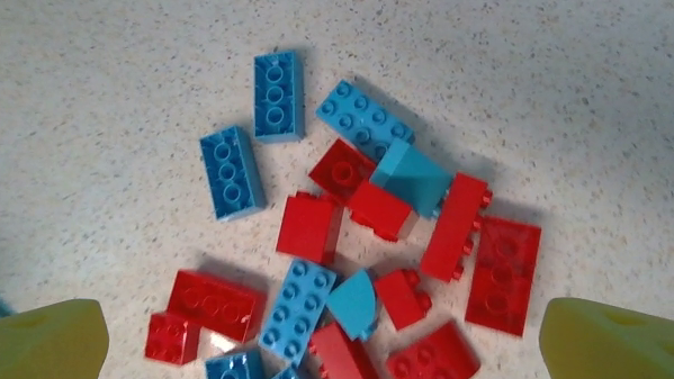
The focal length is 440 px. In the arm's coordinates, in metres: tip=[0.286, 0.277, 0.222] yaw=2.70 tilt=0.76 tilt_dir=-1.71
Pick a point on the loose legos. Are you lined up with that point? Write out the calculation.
Loose legos: pixel (380, 209)
Going straight down, the gripper lands at: (404, 288)
Offset right in the image ~ -0.008 m
Offset up in the image ~ 0.042 m
Image right, in the arm's axes = (cos(yaw), sin(yaw)) = (cos(2.70), sin(2.70)) = (-0.904, 0.427)
Image up, in the arm's axes = (-sin(yaw), cos(yaw)) = (-0.427, -0.904)
Move = offset right * image right + offset up * image up = -0.008 * (-0.904, 0.427) + 0.042 * (-0.427, -0.904) = (-0.011, -0.041) m
Target = tip + move = (0.286, 0.277) + (-0.011, -0.041) = (0.275, 0.236) m
Length of the move = sqrt((-0.011)**2 + (-0.041)**2) = 0.042 m
Lined up (within 0.02 m)? 0.042 >= 0.02, so no
